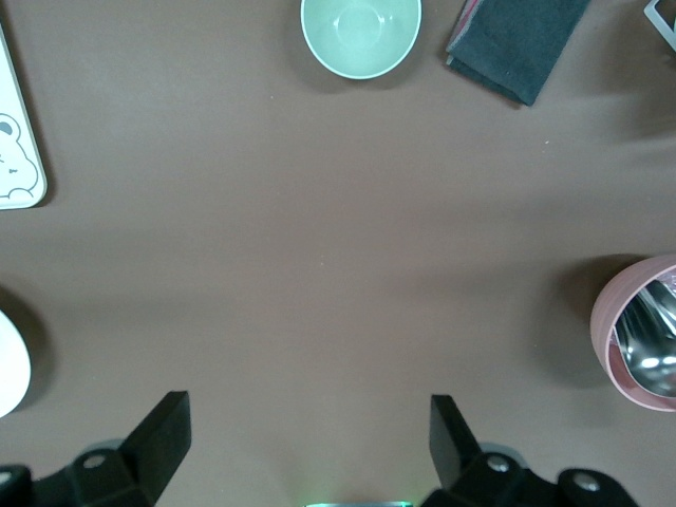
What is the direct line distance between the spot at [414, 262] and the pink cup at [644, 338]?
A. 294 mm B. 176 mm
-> A
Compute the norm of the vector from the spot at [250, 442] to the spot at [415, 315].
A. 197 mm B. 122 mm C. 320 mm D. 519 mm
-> C
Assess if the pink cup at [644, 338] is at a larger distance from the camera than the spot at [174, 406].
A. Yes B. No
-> A
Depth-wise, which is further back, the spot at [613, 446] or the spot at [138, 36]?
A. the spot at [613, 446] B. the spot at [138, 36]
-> A
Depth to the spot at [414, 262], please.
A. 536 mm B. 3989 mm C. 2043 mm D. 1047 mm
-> A
